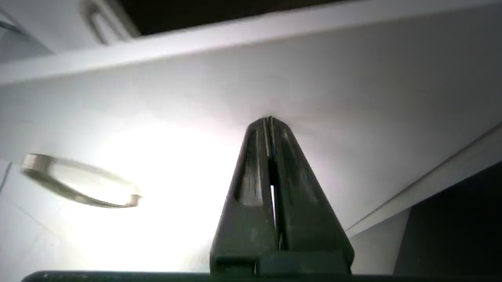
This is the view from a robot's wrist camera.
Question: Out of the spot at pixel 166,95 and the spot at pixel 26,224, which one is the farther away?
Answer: Out of the spot at pixel 166,95 and the spot at pixel 26,224, the one further from the camera is the spot at pixel 26,224.

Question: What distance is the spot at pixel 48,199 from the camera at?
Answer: The depth at the spot at pixel 48,199 is 1139 millimetres.

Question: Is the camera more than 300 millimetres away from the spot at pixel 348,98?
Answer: No

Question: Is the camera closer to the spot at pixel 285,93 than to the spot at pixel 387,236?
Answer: Yes

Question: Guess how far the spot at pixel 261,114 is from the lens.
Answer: The spot at pixel 261,114 is at a depth of 129 millimetres.

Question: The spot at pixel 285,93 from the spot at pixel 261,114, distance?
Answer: From the spot at pixel 285,93 to the spot at pixel 261,114 it is 18 millimetres.

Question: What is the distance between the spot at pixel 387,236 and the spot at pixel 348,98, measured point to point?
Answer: The distance of the spot at pixel 387,236 from the spot at pixel 348,98 is about 864 millimetres.

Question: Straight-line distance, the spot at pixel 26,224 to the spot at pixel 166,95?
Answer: The segment joining the spot at pixel 26,224 and the spot at pixel 166,95 has a length of 1424 millimetres.

